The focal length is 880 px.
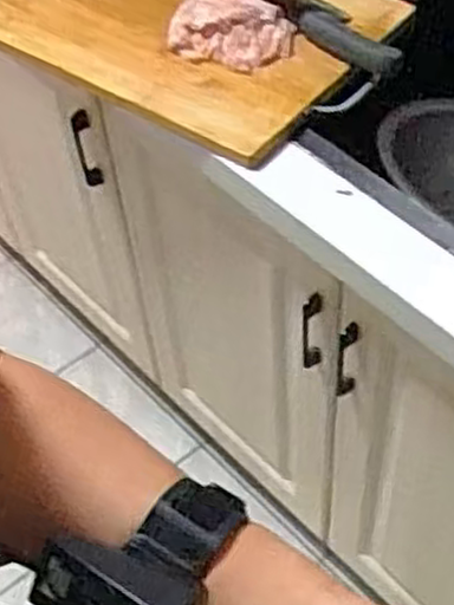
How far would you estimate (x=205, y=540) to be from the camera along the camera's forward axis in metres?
0.38

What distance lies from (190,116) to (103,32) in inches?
6.45

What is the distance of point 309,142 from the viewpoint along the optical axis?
33.27 inches

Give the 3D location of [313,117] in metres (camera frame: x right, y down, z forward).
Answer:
(0.084, -0.173, 0.854)

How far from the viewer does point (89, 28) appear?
95.0 cm

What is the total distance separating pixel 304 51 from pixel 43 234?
81.7 cm

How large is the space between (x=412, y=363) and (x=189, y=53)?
0.38 metres

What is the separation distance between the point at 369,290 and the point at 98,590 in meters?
0.46

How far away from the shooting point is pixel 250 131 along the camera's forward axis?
0.84m

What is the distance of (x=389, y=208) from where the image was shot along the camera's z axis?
0.79 metres

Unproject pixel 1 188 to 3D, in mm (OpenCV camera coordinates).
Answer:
(-386, -192, 1620)

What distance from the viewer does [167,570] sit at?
14.21 inches

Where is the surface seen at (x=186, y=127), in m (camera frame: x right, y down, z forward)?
(-0.035, -0.161, 0.857)

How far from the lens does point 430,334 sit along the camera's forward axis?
0.72 meters

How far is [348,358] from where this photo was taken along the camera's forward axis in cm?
91.0

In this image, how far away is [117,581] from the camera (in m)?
0.35

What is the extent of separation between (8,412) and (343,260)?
0.42 metres
